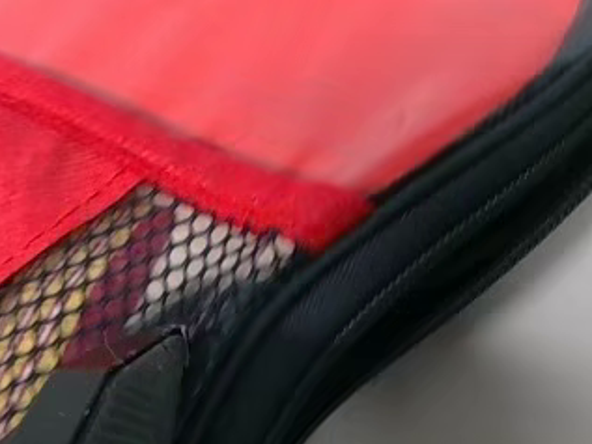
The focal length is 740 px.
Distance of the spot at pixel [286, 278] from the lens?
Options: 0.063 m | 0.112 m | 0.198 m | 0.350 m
0.112 m
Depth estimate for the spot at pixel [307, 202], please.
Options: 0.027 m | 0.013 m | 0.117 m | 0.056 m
0.117 m
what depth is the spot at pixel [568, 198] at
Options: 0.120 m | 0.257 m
0.120 m
